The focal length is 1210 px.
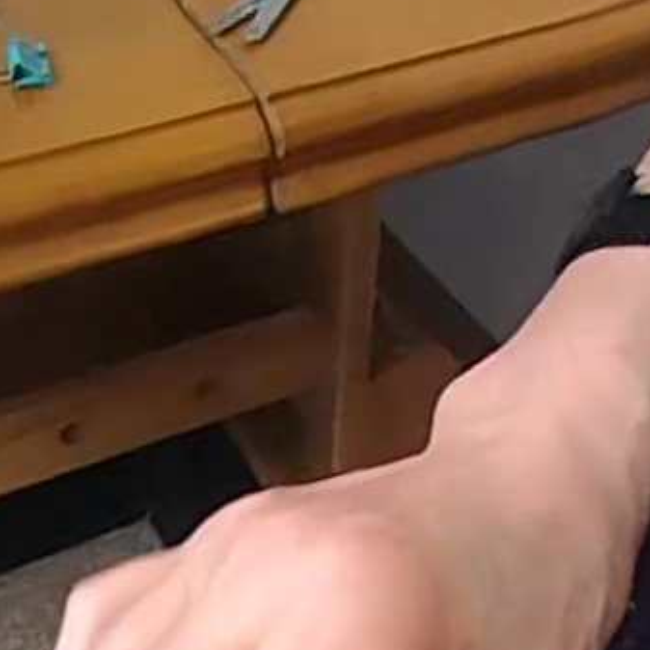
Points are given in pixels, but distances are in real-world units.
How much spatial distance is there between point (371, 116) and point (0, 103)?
0.12 metres

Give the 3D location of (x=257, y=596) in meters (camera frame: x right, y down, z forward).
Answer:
(-0.013, 0.051, 0.231)

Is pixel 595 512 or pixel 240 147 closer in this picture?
pixel 595 512

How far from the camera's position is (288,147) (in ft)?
1.24

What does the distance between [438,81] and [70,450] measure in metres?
0.57

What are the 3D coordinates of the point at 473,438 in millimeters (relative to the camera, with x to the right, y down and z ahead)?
(34, 26, 287)

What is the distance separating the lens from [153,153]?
35.9 cm

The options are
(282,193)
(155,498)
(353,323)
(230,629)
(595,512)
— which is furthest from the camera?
(155,498)

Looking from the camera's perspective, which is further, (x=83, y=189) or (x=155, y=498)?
(x=155, y=498)

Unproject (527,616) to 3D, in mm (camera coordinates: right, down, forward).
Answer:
(39, 57, 245)

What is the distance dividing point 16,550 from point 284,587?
90.4 cm

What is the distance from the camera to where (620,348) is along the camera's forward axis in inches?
11.79

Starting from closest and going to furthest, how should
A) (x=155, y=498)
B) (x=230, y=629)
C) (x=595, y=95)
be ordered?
1. (x=230, y=629)
2. (x=595, y=95)
3. (x=155, y=498)

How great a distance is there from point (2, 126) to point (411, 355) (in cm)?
73.1

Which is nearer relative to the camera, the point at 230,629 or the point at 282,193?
the point at 230,629

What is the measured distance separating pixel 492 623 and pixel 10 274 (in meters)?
0.19

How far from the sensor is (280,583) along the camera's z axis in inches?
9.04

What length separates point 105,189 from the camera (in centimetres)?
35.3

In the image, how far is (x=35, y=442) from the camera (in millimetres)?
866

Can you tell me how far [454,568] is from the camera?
0.23 m

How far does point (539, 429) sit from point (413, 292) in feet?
2.47

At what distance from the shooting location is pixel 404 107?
38.8cm

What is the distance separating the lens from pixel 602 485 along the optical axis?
0.891 feet
